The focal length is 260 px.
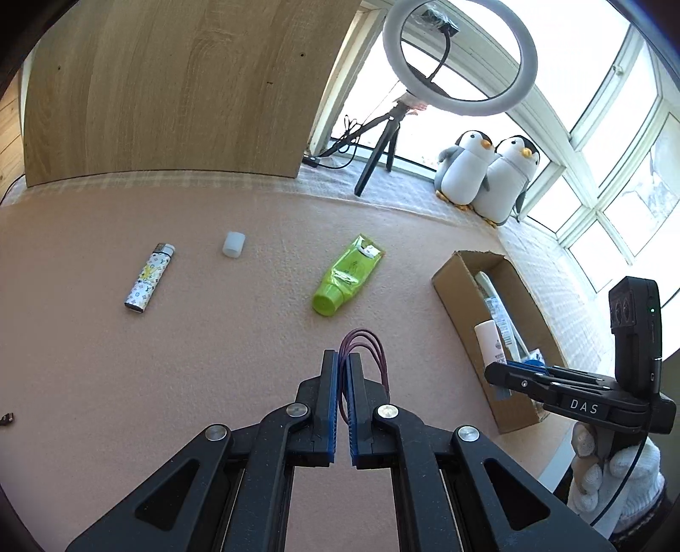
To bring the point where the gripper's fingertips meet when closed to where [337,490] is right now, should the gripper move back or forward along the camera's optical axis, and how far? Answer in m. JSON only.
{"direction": "forward", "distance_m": 0.041}

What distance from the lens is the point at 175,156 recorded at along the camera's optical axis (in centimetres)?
30.2

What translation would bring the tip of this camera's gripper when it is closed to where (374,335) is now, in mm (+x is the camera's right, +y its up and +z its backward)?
(35, -13, -144)

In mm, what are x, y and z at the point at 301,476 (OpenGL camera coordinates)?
(-32, -149, -170)

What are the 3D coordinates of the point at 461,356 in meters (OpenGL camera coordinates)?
(0.158, -0.086, -0.312)

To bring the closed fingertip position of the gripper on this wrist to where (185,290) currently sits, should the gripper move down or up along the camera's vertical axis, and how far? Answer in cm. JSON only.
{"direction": "up", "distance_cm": 3.5}

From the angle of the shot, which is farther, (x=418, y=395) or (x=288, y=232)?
(x=288, y=232)

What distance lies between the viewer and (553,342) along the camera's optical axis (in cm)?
32.6

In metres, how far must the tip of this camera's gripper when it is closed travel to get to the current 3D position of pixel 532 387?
0.14

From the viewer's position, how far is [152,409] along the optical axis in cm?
15.3

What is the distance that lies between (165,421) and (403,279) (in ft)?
1.06

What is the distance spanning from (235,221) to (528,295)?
18.60 inches

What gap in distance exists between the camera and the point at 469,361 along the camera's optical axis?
0.31 metres

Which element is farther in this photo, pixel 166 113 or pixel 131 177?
pixel 131 177

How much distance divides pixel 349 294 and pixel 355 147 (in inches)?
17.03

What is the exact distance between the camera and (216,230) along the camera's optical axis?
28.2cm

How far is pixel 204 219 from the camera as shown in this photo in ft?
0.94

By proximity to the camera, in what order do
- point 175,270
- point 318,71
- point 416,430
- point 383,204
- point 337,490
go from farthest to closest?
point 383,204 > point 318,71 > point 175,270 > point 337,490 > point 416,430

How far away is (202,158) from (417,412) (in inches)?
17.64

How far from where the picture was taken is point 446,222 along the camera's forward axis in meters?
0.53

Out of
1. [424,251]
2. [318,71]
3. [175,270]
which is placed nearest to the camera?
[175,270]

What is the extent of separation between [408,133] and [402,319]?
0.50 metres

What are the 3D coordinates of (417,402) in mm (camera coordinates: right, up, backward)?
(79, -117, -249)

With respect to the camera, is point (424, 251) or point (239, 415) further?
point (424, 251)

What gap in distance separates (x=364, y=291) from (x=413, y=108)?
0.35 meters

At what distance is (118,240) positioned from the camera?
0.22 m

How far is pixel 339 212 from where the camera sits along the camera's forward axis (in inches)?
15.44
